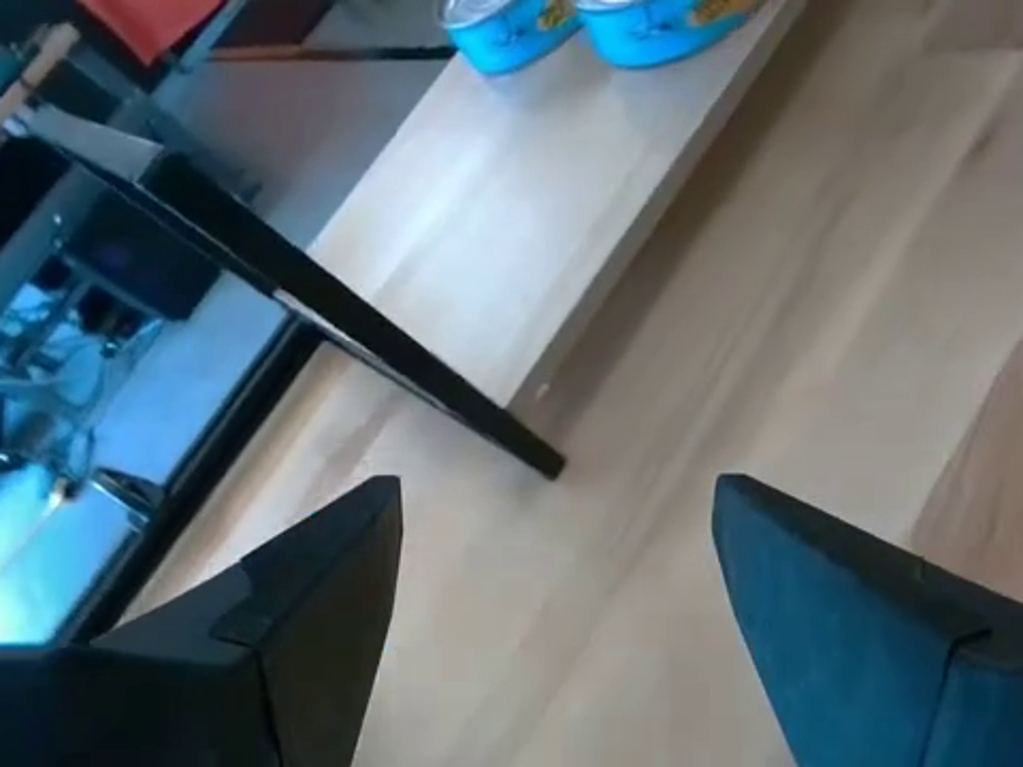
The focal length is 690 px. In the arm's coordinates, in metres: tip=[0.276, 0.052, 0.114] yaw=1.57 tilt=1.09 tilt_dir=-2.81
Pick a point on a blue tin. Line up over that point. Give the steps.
Blue tin: pixel (506, 33)
Spot straight below the gripper: (779, 684)
Offset right in the image ≈ -0.040 m
Offset up in the image ≈ 0.288 m
Image right, in the arm's axes = (cos(yaw), sin(yaw)) = (cos(1.57), sin(1.57)) = (0.001, 1.000)
Image up, in the arm's axes = (-sin(yaw), cos(yaw)) = (-1.000, 0.001)
Move = offset right × image right + offset up × image up = -0.040 × (0.001, 1.000) + 0.288 × (-1.000, 0.001) = (-0.288, -0.040) m
Target = tip + move = (0.276, 0.052) + (-0.288, -0.040) = (-0.012, 0.012) m
Length of the move = √((-0.288)² + (-0.040)²) = 0.291 m
Lined up already (within 0.02 m)? 0.291 ≥ 0.02, so no
